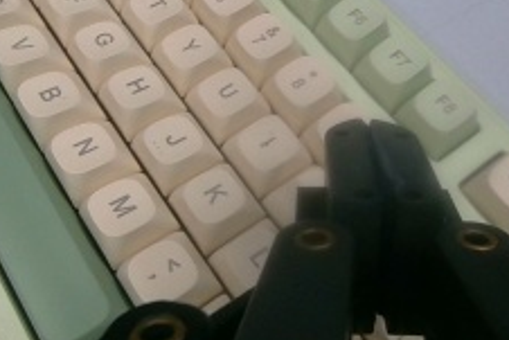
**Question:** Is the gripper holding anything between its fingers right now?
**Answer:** No, its dark fingers look closed together with nothing visible between them, just in front of some keys.

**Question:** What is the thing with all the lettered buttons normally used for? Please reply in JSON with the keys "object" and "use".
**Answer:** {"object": "keyboard", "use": "typing text and commands into a computer"}

**Question:** Hey, how wide's the keys at (221, 115)? Give it in mm.
**Answer:** 17 millimeters

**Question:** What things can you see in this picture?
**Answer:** I can see a keyboard with cream and green keys, a dark gripper, and a pale surface in the top corner.

**Question:** Give the depth of the keys at (221, 115) relative to the camera. Give it in mm.
**Answer:** 129 millimeters

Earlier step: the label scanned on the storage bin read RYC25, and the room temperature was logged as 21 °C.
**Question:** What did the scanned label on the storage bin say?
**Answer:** It said RYC25.

